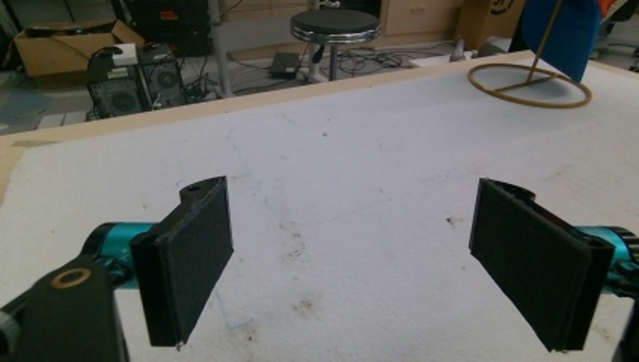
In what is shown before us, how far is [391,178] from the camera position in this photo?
11.35 inches

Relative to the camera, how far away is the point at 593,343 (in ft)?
0.572

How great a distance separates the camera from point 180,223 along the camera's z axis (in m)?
0.072

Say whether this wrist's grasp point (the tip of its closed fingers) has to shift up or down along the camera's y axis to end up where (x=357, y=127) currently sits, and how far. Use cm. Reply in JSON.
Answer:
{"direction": "up", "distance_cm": 6.6}

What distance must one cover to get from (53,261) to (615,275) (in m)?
0.277

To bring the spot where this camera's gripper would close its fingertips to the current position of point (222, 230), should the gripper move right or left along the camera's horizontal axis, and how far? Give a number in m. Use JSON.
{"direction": "left", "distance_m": 0.038}

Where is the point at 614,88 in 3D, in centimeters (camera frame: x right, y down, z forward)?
(42.6, -13.4, 47.0)

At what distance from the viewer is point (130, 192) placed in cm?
26.7

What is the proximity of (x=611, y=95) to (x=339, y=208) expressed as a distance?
0.455 m

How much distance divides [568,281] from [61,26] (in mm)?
2808

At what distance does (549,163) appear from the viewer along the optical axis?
1.021ft

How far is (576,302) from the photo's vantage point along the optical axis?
0.213 feet

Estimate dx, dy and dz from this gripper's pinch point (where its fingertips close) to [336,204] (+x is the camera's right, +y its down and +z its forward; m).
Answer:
(0.004, 0.011, 0.146)

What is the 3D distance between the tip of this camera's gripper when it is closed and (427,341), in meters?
0.110

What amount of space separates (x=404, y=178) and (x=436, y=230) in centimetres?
6.3

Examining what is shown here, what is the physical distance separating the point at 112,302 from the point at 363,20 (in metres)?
1.236

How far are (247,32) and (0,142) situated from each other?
1515mm

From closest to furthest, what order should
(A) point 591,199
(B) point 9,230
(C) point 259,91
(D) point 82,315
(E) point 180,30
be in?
(D) point 82,315
(B) point 9,230
(A) point 591,199
(C) point 259,91
(E) point 180,30

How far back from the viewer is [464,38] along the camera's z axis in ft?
8.969

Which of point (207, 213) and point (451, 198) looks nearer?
point (207, 213)

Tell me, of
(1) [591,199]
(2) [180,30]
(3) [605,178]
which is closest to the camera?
(1) [591,199]

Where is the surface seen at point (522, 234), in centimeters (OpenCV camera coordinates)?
(5.0, 1.3, 8.1)

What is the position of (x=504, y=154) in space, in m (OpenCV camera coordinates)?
(0.183, -0.026, 0.323)

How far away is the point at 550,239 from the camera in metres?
0.071

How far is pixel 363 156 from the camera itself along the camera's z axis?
315 millimetres

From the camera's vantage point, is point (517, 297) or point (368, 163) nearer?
point (517, 297)

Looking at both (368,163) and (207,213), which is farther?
(368,163)
